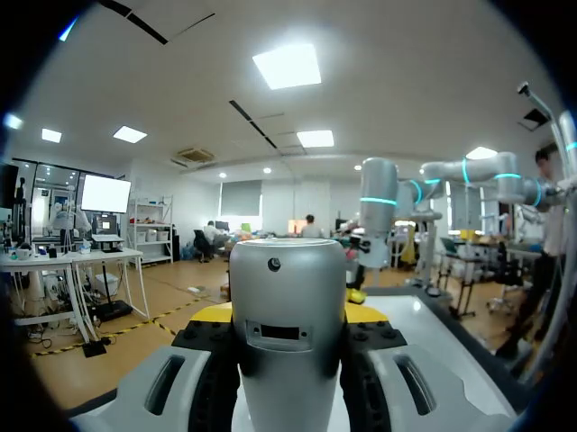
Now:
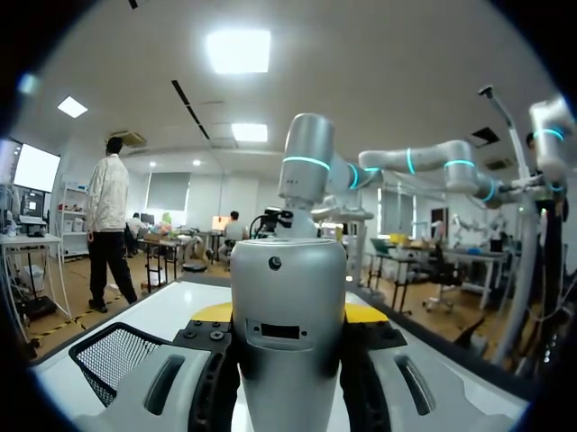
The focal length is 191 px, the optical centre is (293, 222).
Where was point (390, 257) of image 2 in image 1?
[458, 257]
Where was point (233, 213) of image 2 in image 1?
[308, 217]
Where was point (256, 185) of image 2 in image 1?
[328, 188]
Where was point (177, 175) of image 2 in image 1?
[248, 183]
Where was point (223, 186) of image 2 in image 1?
[295, 191]
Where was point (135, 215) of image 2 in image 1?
[210, 223]
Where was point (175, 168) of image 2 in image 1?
[246, 177]
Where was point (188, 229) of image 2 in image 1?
[265, 233]
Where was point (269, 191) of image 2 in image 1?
[341, 192]
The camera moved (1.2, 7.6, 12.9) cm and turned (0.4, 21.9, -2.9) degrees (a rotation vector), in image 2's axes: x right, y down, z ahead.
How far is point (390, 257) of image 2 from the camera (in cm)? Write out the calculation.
Match in image 1: (458, 257)
Lens distortion: too large to triangulate
Depth ≈ 200.1 cm
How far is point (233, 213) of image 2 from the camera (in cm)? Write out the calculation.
Match in image 1: (308, 217)
Lens distortion: small
Without the rotation = (308, 217) rotated by (-0.4, -21.9, 2.9) degrees = (233, 217)
Disparity in y = 217 - 213 = 4 px, too small to triangulate
Depth ≈ 389.8 cm
